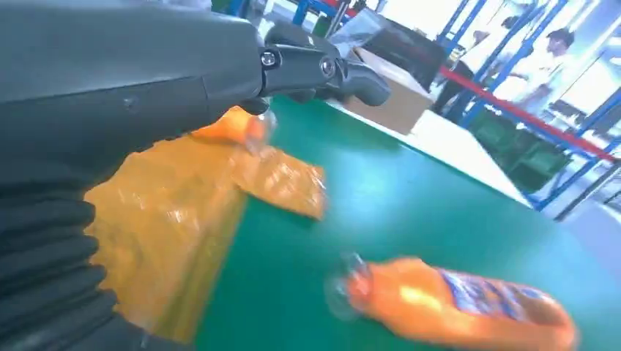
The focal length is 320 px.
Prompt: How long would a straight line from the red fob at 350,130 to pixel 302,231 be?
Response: No red fob in view, so I can't say.

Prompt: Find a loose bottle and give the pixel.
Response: 469,303

